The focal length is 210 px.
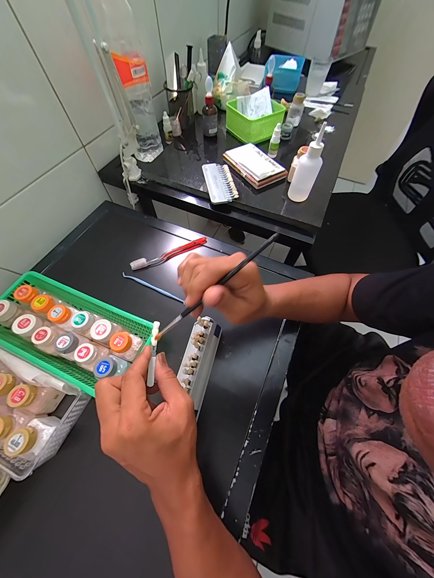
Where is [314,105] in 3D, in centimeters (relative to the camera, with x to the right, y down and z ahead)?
(34.9, -65.4, 73.2)

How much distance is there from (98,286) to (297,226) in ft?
1.71

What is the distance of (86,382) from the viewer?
32.4cm

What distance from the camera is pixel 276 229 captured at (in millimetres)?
502

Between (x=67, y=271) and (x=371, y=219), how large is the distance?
1.19 meters

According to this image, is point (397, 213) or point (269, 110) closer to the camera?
point (269, 110)

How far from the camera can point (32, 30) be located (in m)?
0.36

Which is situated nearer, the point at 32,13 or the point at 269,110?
the point at 32,13

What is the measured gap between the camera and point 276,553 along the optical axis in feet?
1.20

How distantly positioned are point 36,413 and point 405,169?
1403 mm

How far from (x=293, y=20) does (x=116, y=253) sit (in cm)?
141.4

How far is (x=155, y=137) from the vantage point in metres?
0.59

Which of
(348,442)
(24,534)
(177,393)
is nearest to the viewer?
(177,393)

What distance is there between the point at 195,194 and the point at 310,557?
0.76m

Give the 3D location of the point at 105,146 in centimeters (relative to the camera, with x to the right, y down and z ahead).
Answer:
(-30.2, -38.4, 55.3)

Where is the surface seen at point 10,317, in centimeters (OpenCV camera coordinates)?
(-36.2, 5.0, 36.0)

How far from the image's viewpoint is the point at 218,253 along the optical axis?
1.646ft

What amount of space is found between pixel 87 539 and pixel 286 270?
2.208ft

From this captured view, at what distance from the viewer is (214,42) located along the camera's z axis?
2.433 ft

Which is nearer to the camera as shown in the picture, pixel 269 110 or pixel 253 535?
pixel 253 535

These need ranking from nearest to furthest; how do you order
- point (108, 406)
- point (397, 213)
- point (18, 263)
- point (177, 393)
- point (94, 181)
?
point (108, 406) → point (177, 393) → point (18, 263) → point (94, 181) → point (397, 213)

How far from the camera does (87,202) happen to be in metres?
0.57

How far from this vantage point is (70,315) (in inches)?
13.79
